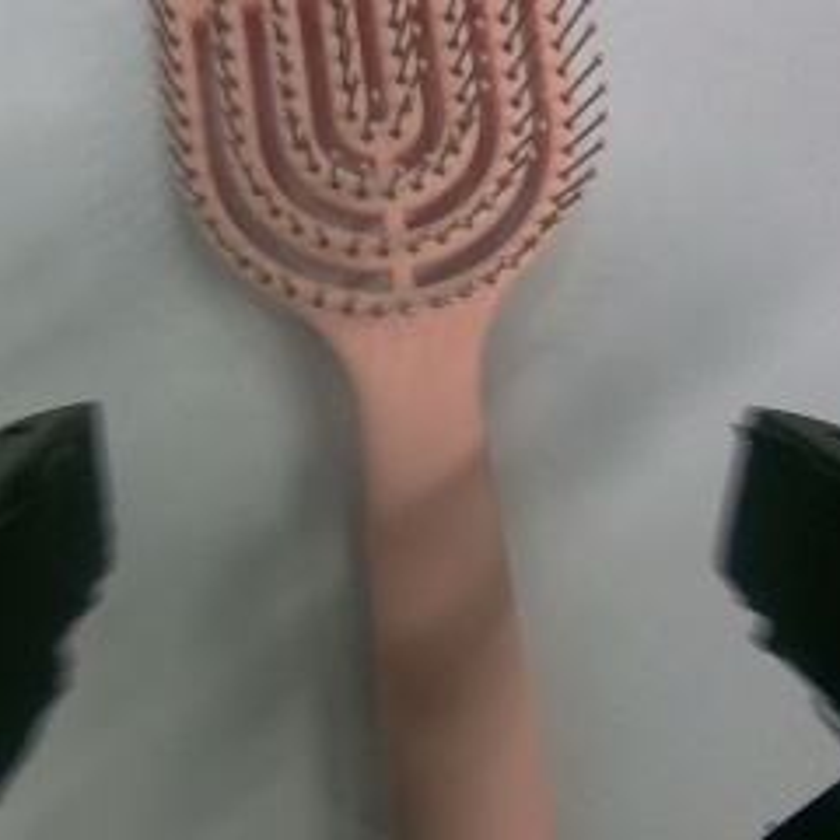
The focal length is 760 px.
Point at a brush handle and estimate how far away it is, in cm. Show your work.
Location: (456, 698)
Edges: (372, 592), (508, 576)
Size in the image = √((508 - 372)² + (592 - 576)²) = 137 px
Real size ≈ 2.2 cm
Depth = focal length · real size / size in the image = 760 · 2.2 / 137 = 12.2 cm
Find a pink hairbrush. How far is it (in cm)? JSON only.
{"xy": [386, 124], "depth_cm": 12.7}
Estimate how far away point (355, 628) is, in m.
0.147
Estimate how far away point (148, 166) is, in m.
0.141
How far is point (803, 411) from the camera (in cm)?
14.5
